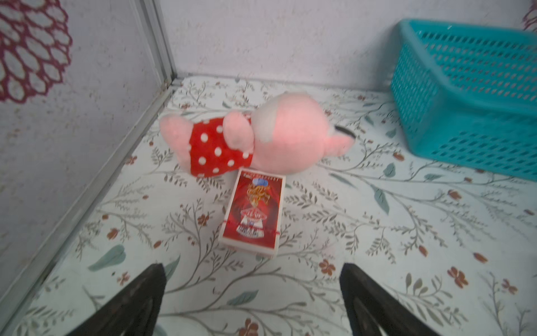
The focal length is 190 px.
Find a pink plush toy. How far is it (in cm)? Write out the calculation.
Location: (277, 140)
Endpoints: (175, 153), (332, 125)
Size in pixels = √((332 − 175)² + (153 − 125)²) = 159 px
True size ≈ 16.7 cm
Depth = focal length × true size ÷ size in pixels = 190 × 16.7 ÷ 159 = 20.0 cm
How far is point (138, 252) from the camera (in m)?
0.19
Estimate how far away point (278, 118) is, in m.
0.19
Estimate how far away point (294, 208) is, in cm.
22.6
